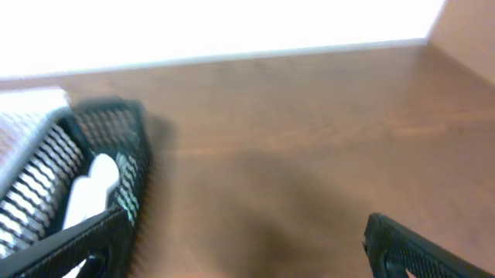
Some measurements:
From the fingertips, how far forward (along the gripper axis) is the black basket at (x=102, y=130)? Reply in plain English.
In the pointing direction, the distance still to close between the jaws and the black basket at (x=102, y=130) is 276 millimeters.
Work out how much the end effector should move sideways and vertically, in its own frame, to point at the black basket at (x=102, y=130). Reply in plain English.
To line the gripper up with the black basket at (x=102, y=130) in its own frame, it should move 218 millimeters to the left and 75 millimeters down.
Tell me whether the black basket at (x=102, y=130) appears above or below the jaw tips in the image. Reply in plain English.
In the image, the black basket at (x=102, y=130) is above the jaw tips.
